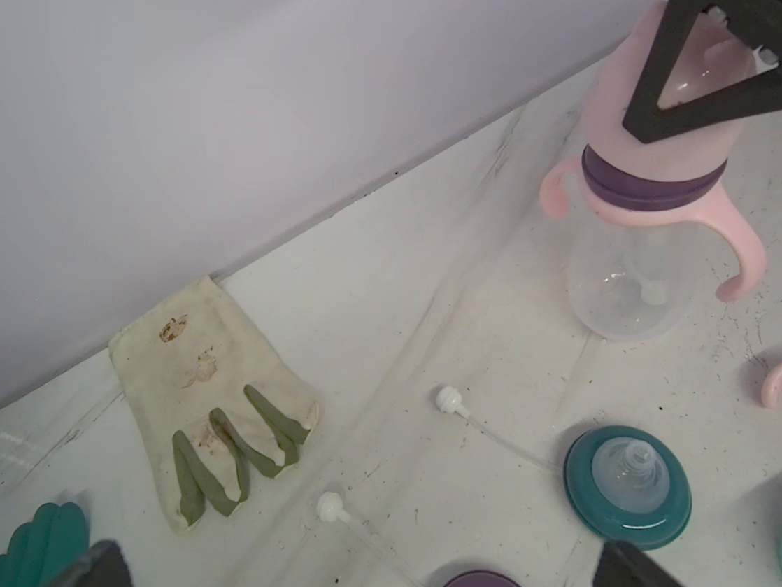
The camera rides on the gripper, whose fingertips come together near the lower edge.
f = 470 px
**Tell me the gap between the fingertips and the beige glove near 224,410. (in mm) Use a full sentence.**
From the end effector fingertips to the beige glove near 224,410 it is 344 mm.

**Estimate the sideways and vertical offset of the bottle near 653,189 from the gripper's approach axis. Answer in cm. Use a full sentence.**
To center the bottle near 653,189 on the tool axis, the gripper moves 14.3 cm to the right and 2.8 cm up.

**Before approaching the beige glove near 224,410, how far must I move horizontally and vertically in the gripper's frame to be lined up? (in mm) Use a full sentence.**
The sideways and vertical offset from the gripper's axis to the beige glove near 224,410 is 127 mm to the left and 179 mm down.

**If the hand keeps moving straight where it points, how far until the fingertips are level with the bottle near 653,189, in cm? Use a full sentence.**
Ignoring sideways offset, the bottle near 653,189 is ahead of the fingertips along the gripper's axis by 17.3 cm.

